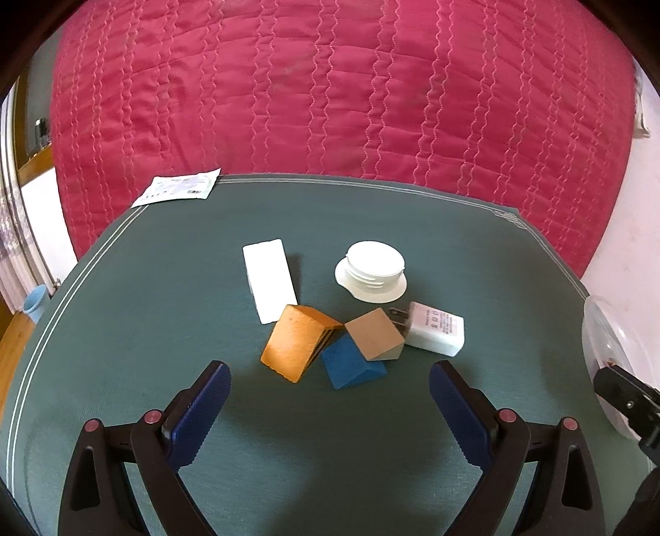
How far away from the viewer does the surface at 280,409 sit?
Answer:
14.0 cm
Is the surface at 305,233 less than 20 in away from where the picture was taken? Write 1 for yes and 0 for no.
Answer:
1
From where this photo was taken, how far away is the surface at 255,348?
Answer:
17.0 cm
